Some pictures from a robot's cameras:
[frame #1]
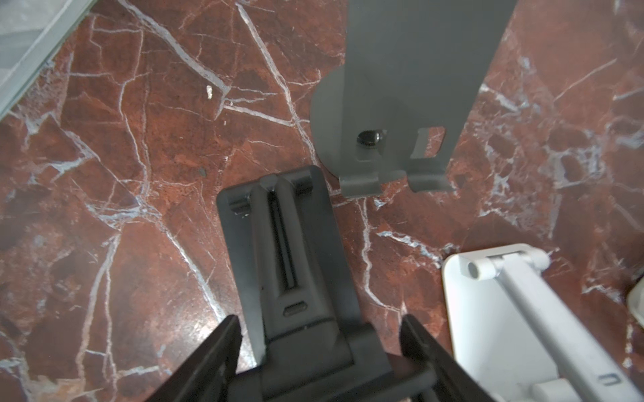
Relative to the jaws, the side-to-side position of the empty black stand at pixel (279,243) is 1.8 cm to the left.
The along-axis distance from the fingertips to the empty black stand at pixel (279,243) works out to 2.3 cm.
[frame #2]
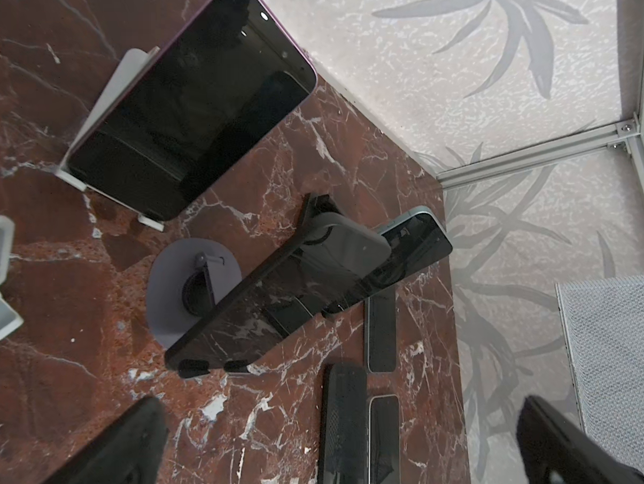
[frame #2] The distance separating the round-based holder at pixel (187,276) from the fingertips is 22.0 cm.
